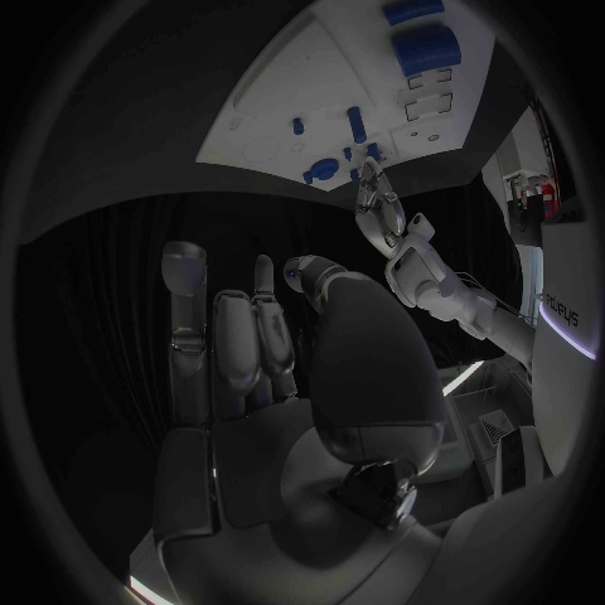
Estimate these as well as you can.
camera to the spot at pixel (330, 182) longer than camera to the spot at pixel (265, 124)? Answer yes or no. Yes
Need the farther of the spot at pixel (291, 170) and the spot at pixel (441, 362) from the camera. Measured from the camera, the farther of the spot at pixel (291, 170) and the spot at pixel (441, 362) is the spot at pixel (441, 362).
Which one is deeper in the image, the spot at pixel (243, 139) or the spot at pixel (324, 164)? Between the spot at pixel (324, 164) and the spot at pixel (243, 139), the one lying at greater depth is the spot at pixel (324, 164).
